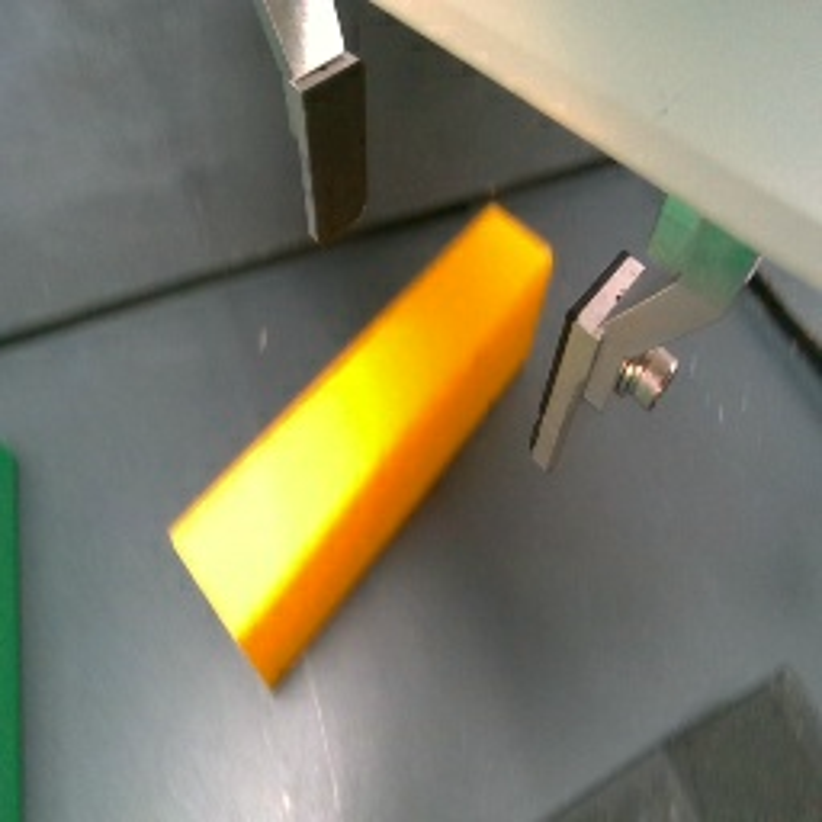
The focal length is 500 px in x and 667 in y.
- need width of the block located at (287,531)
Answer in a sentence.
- The block located at (287,531) measures 5.3 cm across.
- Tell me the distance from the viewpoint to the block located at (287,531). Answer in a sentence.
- The depth of the block located at (287,531) is 14.0 cm.
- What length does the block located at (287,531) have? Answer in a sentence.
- The span of the block located at (287,531) along its longest direction is 14.9 cm.
